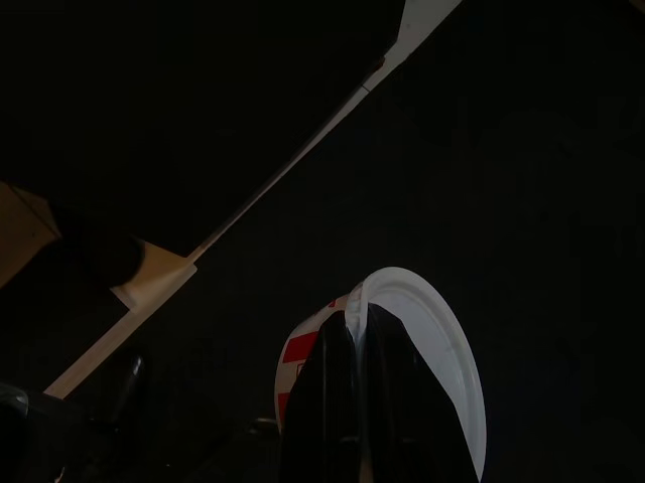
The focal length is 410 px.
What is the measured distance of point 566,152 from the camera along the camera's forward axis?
55.8cm

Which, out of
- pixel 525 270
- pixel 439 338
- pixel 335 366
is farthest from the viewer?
pixel 525 270

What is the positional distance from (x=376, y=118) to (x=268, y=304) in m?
0.312

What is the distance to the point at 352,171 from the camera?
1.926 ft

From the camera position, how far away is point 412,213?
1.832ft

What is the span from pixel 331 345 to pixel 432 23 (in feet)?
2.234

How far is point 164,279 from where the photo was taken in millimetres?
587

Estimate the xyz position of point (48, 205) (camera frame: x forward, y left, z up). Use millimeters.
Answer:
(618, 411, 47)

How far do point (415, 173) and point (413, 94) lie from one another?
0.424ft

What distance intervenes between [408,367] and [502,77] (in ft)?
2.072

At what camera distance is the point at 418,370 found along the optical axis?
0.081 meters

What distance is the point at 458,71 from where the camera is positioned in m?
0.612

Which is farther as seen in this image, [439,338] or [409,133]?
[409,133]

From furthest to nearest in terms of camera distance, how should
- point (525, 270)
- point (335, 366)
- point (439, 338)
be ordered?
point (525, 270), point (439, 338), point (335, 366)

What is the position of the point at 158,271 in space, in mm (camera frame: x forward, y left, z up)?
(591, 234, -50)

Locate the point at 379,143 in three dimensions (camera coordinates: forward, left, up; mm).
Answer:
(593, -84, 136)

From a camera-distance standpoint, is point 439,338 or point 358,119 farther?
point 358,119

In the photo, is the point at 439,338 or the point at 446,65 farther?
the point at 446,65

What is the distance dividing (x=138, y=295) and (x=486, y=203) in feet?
1.646

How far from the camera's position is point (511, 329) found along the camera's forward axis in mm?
506

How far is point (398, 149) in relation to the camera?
0.587 meters

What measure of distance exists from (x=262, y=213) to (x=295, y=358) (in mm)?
470

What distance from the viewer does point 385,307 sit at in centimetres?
14.9
